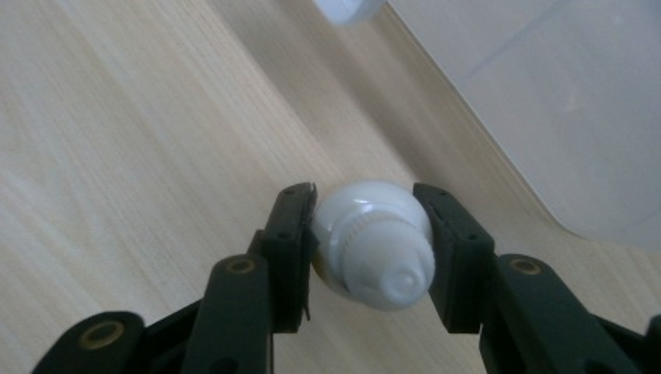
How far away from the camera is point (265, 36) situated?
0.430 ft

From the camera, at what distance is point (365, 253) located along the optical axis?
7.2cm

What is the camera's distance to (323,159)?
132 mm

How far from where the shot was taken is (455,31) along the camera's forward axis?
0.13 m

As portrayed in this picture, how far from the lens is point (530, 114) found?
13.5 centimetres

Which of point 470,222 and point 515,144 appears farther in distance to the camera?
point 515,144

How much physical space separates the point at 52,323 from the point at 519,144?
0.646 feet

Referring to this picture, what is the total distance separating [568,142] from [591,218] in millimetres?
33

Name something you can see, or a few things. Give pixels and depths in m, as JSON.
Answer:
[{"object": "box wall", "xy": [547, 102], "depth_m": 0.135}, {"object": "ridged cap", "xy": [374, 251], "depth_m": 0.071}]

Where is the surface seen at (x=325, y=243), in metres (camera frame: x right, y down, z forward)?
(-0.001, 0.014, 0.082)

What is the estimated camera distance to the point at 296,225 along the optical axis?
0.264 ft

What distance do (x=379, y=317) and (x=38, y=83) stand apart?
0.527 ft

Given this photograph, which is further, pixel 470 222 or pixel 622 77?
pixel 622 77

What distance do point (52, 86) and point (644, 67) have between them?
0.23 m

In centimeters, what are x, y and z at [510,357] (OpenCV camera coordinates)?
(3.5, 3.2, 6.4)

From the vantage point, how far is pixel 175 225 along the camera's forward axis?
5.15 inches

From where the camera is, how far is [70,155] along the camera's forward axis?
0.427 ft
